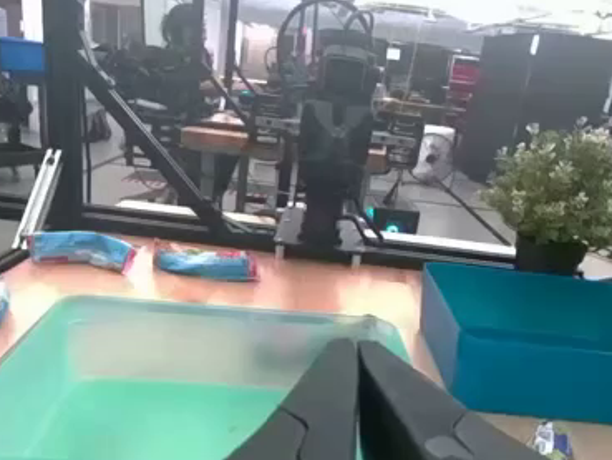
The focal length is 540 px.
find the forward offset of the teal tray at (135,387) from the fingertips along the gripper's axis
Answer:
about 10.6 in
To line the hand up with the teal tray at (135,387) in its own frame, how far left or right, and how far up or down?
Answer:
left 5.8 in, then down 6.7 in
